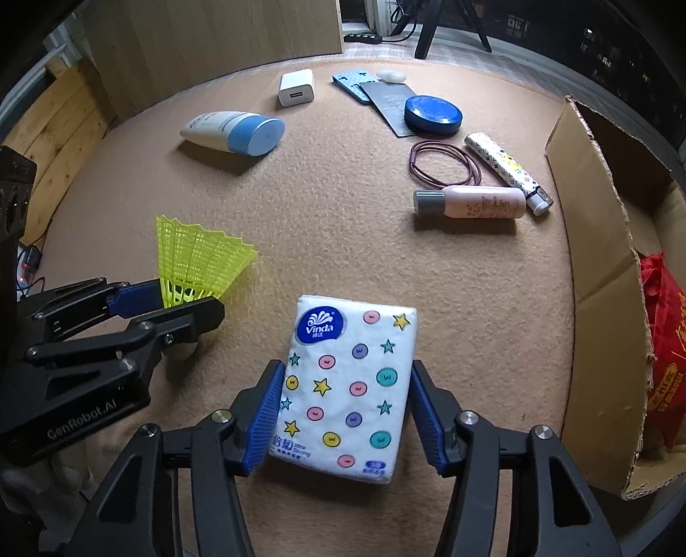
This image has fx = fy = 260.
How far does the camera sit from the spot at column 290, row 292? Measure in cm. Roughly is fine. It's 15 centimeters away.
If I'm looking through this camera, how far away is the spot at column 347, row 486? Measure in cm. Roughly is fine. Its depth is about 11 centimeters.
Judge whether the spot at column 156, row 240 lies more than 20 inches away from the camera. Nope
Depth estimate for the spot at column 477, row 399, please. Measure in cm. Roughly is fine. Somewhere near 11 centimeters.
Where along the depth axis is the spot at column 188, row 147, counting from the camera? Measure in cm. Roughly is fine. About 23 centimeters.
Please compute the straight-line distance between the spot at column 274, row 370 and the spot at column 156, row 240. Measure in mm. They're about 173 millimeters apart.
